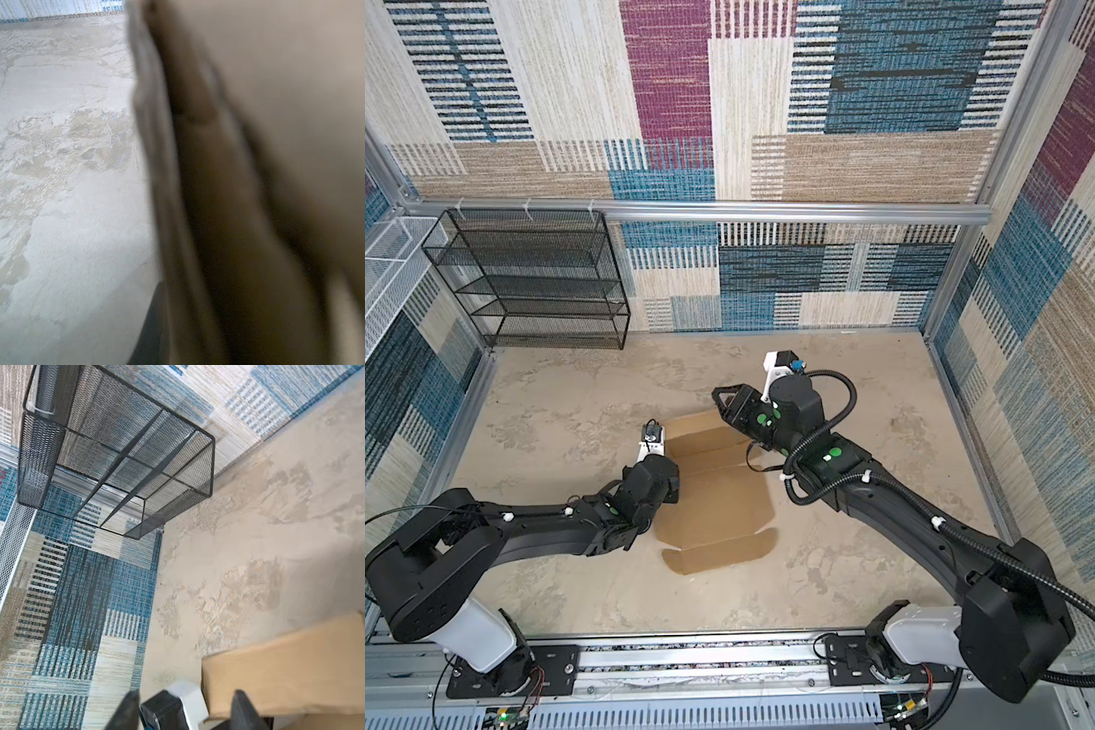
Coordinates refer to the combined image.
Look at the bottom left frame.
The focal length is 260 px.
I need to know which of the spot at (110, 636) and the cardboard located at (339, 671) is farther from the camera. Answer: The spot at (110, 636)
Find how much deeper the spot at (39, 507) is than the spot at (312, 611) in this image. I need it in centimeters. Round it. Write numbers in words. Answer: Twenty-eight centimetres
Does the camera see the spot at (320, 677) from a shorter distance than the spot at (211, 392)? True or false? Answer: True
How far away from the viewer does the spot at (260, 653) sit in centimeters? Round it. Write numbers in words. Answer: Eighteen centimetres
